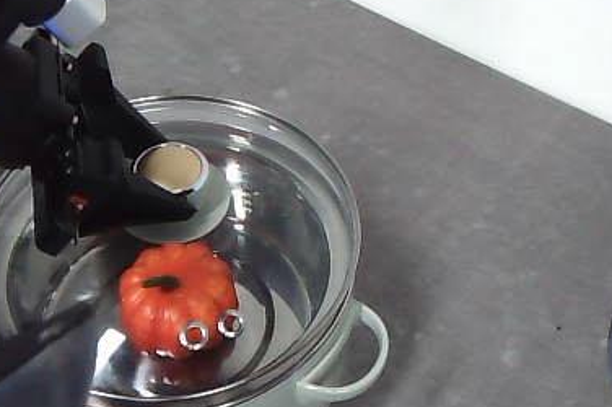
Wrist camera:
Input: Is a small leftward camera yaw a good way to centre the pumpkin?
Output: Yes
Input: A vertical line starts at the photo's centre and slides sideways. To reach a side edge without ever crossing the pumpkin, which way should it slide, left or right?
Output: Right
